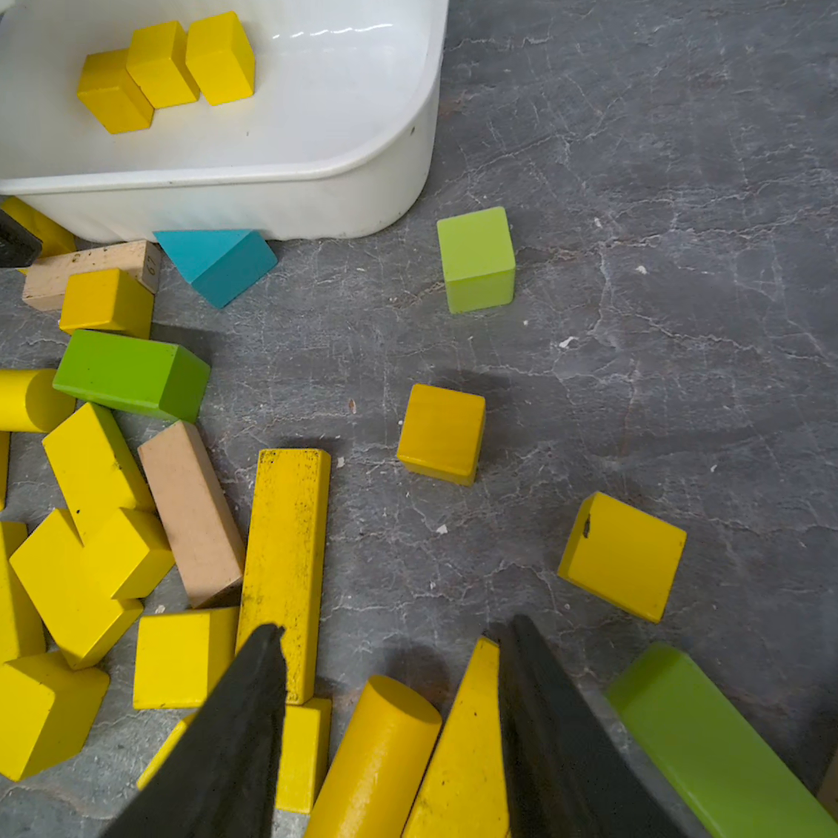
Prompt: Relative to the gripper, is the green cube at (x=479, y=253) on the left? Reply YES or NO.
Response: NO.

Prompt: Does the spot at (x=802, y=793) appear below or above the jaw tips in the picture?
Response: Below.

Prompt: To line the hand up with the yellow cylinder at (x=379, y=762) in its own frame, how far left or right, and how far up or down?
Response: Left 0.3 centimeters / down 9.4 centimeters.

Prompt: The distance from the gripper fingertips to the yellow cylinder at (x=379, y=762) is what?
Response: 10.0 centimeters.

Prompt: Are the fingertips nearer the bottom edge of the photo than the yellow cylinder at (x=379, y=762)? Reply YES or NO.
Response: NO.

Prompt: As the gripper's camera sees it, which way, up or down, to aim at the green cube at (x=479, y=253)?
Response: Up.

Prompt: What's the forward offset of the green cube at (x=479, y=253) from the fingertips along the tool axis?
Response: 15.2 centimeters.

